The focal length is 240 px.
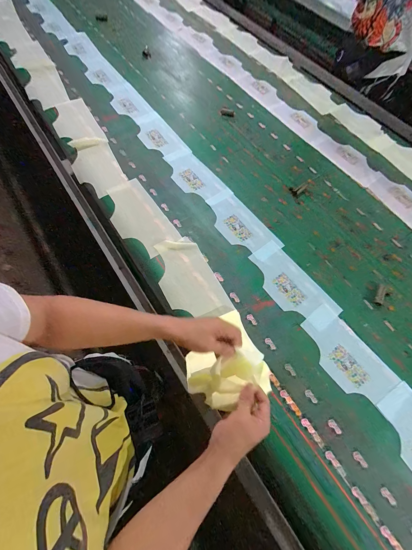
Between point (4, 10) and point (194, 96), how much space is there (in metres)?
0.921

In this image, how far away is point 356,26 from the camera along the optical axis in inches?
41.41

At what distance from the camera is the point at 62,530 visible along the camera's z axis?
0.234 meters

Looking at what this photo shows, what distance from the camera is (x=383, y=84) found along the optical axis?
1124mm

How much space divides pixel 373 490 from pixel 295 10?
6.177ft

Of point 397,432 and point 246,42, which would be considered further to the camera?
point 246,42

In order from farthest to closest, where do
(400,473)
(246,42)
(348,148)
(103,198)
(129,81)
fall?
(246,42)
(129,81)
(348,148)
(103,198)
(400,473)

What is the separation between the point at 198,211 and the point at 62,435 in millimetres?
667

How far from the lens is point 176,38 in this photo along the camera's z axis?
1.232m

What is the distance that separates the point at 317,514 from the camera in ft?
1.709

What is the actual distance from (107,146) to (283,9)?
1.189m

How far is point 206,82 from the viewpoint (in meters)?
1.067

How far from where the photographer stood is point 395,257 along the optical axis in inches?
29.17

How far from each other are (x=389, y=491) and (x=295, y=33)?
72.26 inches

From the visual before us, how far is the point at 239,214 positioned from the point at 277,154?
33.6 cm

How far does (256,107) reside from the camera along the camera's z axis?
39.44 inches

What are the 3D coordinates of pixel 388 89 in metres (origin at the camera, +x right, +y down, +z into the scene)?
(0.872, -0.886, 1.131)

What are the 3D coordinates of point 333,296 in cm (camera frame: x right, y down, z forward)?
(36.7, 6.3, 68.3)

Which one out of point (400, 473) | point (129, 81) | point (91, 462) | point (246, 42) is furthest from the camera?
point (246, 42)

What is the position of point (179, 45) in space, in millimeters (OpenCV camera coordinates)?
(-136, -1189, 1226)

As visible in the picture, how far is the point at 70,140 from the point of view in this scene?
33.95 inches

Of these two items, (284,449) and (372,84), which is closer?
(284,449)

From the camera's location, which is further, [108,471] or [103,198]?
[103,198]
